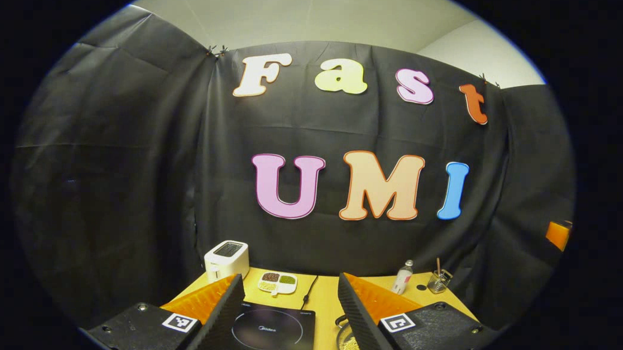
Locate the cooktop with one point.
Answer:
[267,340]

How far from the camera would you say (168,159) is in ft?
2.069

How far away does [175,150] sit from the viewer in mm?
669

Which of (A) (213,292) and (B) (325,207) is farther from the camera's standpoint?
(B) (325,207)

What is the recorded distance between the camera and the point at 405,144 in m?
0.719

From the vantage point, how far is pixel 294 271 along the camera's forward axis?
0.766 metres

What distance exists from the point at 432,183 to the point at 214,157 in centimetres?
99.1

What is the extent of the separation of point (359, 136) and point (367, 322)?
740 mm

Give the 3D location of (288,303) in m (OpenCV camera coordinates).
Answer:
(-0.071, 0.520, 0.540)

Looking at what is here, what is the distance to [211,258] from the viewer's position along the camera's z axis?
559 mm

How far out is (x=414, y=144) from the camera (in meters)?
0.716

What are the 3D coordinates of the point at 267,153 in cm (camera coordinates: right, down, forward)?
(-18.1, -10.4, 78.2)

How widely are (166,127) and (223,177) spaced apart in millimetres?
370

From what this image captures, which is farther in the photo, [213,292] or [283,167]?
[283,167]

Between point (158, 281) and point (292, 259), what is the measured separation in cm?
62.0

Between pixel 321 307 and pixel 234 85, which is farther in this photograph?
pixel 234 85

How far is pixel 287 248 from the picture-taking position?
0.769m

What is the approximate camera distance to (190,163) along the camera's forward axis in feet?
2.522
